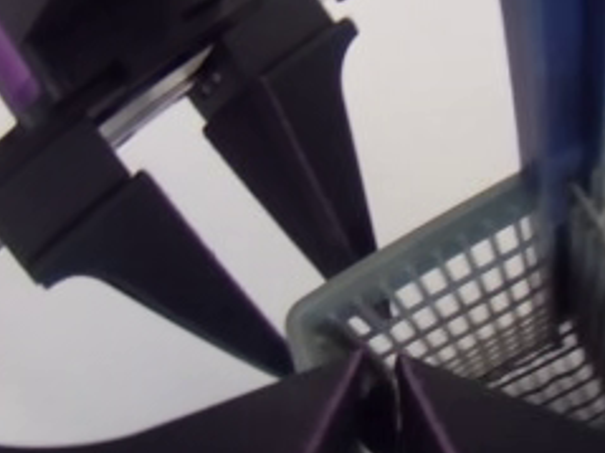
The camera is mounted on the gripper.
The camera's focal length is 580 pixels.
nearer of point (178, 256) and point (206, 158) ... point (178, 256)
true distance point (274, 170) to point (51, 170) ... 6 cm
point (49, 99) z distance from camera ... 11 cm
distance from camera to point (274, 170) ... 15 cm
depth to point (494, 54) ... 35 cm
